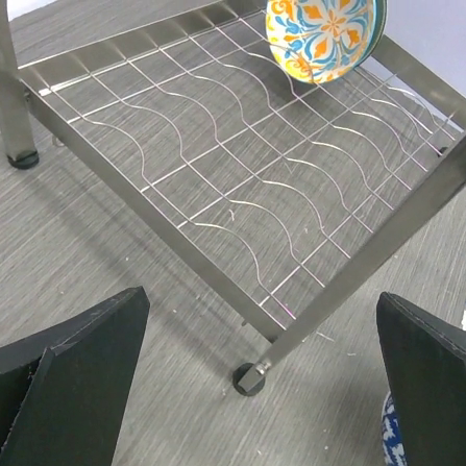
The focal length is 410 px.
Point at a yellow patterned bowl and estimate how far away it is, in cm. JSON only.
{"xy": [321, 39], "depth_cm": 43.3}
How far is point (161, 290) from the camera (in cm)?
32.2
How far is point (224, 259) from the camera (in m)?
0.35
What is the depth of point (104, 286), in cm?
31.0
